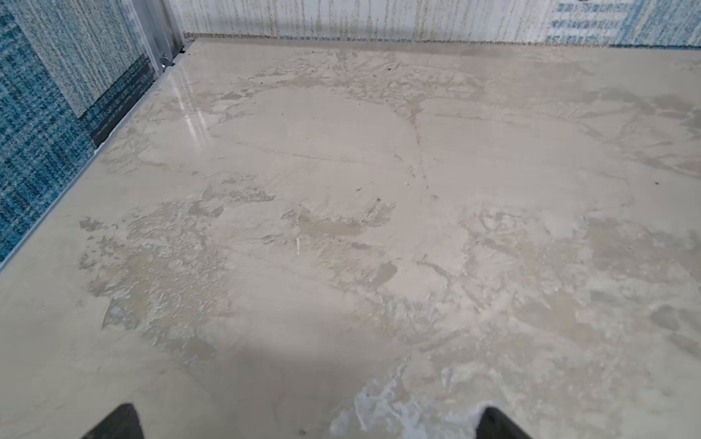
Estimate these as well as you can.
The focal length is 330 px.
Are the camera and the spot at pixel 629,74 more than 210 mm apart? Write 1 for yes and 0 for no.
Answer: 1
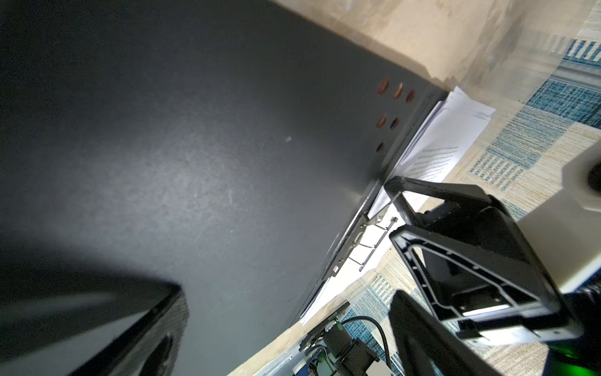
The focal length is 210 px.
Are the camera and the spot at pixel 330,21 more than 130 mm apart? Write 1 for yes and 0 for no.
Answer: 0
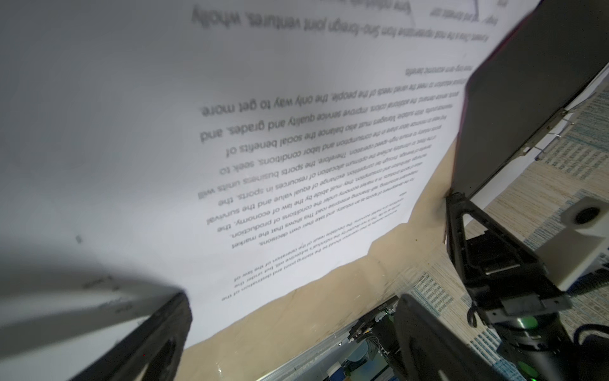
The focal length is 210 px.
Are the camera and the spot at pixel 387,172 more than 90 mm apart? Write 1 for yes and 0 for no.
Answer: 1
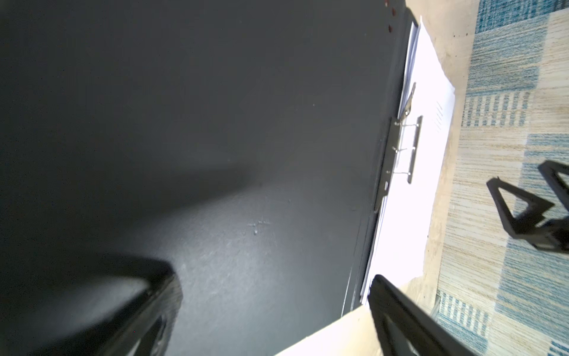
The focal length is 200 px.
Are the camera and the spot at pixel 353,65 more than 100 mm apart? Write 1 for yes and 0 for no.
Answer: 1
